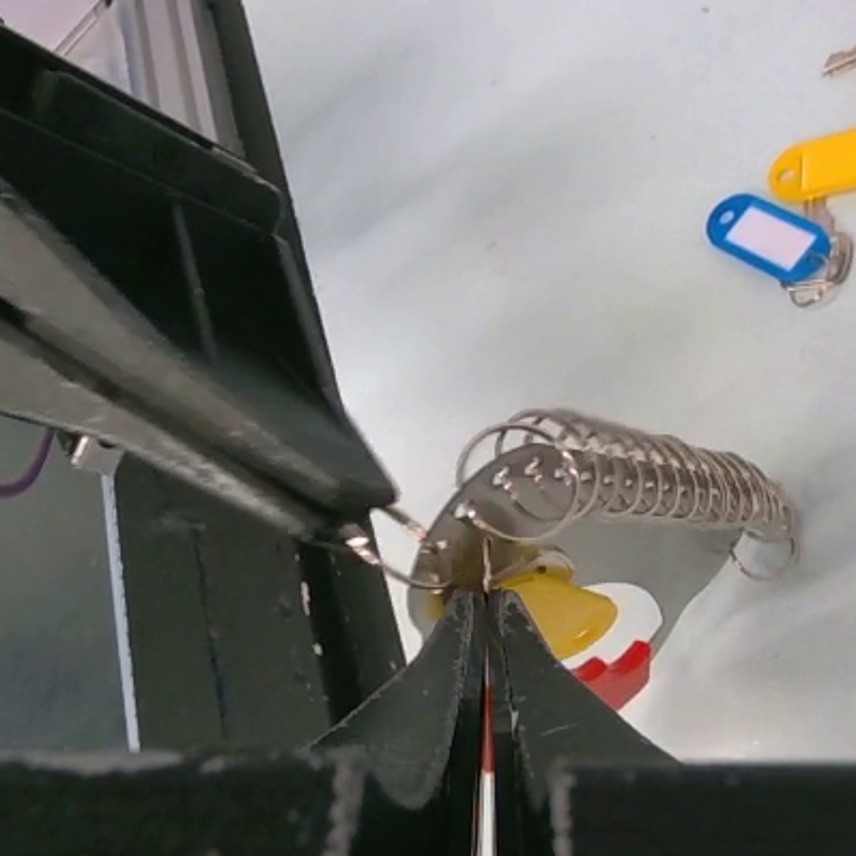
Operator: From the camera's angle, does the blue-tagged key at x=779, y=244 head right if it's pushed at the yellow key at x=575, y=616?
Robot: no
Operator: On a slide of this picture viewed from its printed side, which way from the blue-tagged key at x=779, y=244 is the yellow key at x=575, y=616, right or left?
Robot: left
